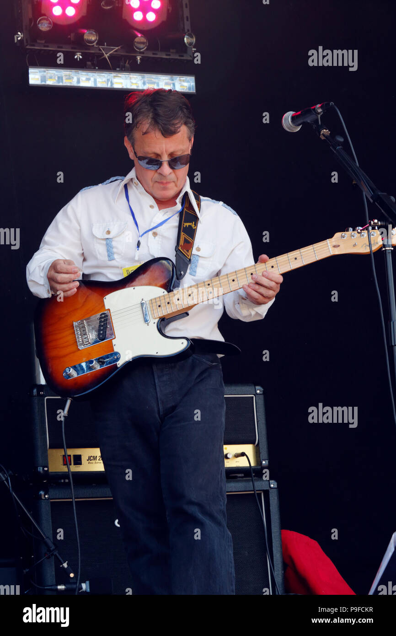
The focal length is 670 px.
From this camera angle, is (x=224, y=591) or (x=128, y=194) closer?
(x=224, y=591)

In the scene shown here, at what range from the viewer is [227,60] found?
3.93 m

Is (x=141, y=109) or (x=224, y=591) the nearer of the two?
(x=224, y=591)

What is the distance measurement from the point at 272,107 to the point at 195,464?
2.50m

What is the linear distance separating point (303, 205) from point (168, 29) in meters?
1.22

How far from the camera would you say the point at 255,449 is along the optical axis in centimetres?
293

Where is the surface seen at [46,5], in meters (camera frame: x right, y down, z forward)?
(-0.78, -1.60, 3.44)

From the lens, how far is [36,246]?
12.2 ft

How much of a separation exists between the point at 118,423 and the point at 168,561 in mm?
477

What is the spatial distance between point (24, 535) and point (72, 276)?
120 cm

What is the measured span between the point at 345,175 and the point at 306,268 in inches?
23.3

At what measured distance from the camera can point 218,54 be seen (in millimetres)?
3928

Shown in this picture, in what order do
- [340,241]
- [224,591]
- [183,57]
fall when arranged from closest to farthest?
[224,591], [340,241], [183,57]

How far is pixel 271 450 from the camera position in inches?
149

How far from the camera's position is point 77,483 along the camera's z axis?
283 centimetres

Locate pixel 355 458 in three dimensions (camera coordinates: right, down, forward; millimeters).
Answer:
(880, 788, 3754)

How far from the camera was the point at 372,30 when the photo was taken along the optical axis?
3.91m

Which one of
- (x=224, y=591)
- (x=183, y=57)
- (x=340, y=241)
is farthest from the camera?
(x=183, y=57)

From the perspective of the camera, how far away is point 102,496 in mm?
2730

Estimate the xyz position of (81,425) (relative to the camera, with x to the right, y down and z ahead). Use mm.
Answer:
(-489, 451, 2816)

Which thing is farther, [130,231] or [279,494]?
[279,494]

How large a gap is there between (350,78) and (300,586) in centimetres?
279

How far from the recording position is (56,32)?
11.5ft
